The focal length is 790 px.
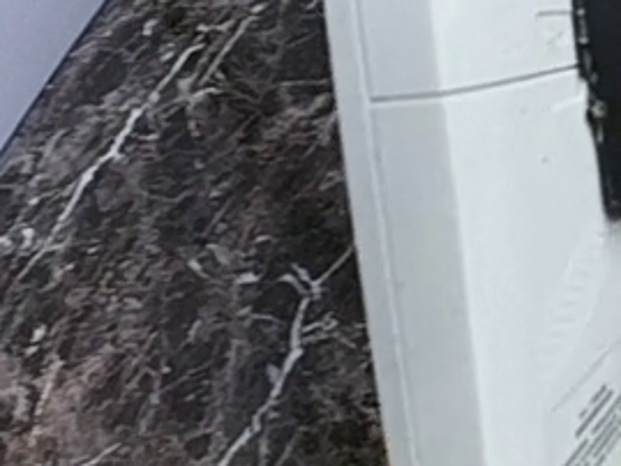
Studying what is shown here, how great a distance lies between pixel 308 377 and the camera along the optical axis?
0.43 meters

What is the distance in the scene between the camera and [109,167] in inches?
24.79

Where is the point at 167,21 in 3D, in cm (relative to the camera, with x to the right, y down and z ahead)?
(-14.3, -20.3, 74.8)

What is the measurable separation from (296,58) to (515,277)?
21.96 inches

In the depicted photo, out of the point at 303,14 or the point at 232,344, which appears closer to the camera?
the point at 232,344

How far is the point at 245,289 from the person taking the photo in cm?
49.4

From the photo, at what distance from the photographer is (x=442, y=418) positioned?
0.09 m

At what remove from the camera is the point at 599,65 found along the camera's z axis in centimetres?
9.4

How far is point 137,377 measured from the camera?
1.585 ft

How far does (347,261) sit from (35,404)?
0.748 feet

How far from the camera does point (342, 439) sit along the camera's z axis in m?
0.40

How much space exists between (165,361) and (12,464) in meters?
0.12

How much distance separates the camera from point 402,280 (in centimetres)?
8.4

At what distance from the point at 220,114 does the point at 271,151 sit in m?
0.07

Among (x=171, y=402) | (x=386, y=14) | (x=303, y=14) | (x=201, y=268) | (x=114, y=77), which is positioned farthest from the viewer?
(x=114, y=77)

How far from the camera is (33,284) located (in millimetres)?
574

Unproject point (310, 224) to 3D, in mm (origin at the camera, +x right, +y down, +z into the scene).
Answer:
(0, -5, 507)

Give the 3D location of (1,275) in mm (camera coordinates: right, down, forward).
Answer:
(-244, 38, 595)

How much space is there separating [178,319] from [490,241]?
0.43 meters

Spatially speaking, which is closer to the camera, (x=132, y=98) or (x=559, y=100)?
(x=559, y=100)

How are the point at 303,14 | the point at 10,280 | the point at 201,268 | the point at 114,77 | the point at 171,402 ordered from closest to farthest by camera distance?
the point at 171,402 < the point at 201,268 < the point at 10,280 < the point at 303,14 < the point at 114,77

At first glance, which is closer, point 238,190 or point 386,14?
point 386,14
